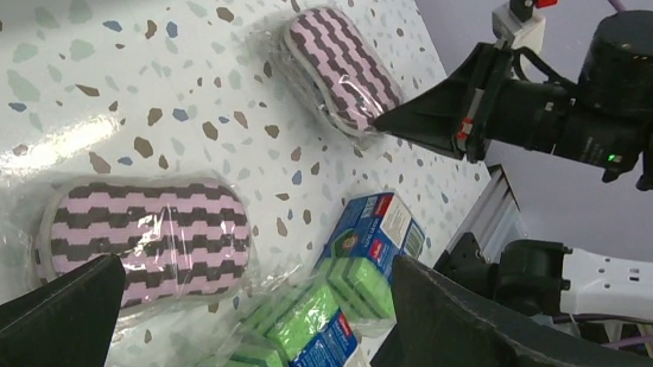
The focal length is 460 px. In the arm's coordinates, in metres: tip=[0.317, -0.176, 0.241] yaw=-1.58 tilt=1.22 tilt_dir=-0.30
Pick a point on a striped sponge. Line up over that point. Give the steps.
Striped sponge: at (361, 289)
Where the gripper would land: (57, 289)
Gap right in the image ~ 0.260 m
Gap up in the image ~ 0.008 m
Image right, in the arm's axes = (cos(yaw), sin(yaw)) = (cos(-1.58), sin(-1.58)) = (-0.009, -1.000)
Image up, in the arm's axes = (-sin(yaw), cos(yaw)) = (1.000, -0.009)
Move = gap right * image right + gap up * image up = 0.260 * (-0.009, -1.000) + 0.008 * (1.000, -0.009) = (0.006, -0.260) m
Target = tip + move = (0.317, -0.176) + (0.006, -0.260) = (0.323, -0.436) m
Distance to move = sqrt(0.006**2 + (-0.260)**2) = 0.260 m
Already lined up (within 0.02 m)? 0.260 >= 0.02, so no
